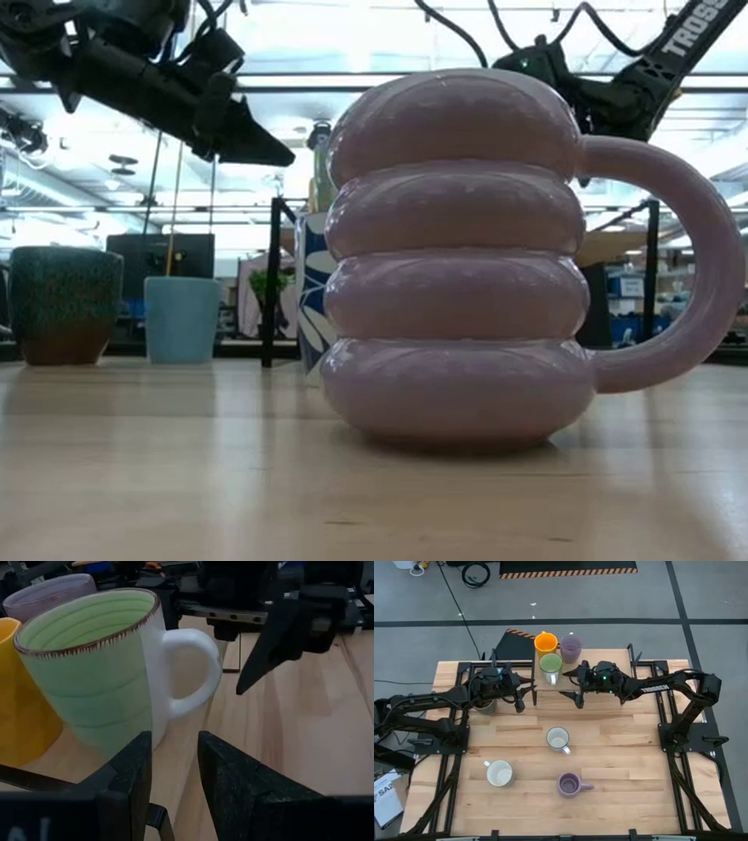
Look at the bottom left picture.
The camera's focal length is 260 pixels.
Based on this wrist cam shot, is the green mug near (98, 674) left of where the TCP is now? yes
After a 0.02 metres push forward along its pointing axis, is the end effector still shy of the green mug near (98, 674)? yes
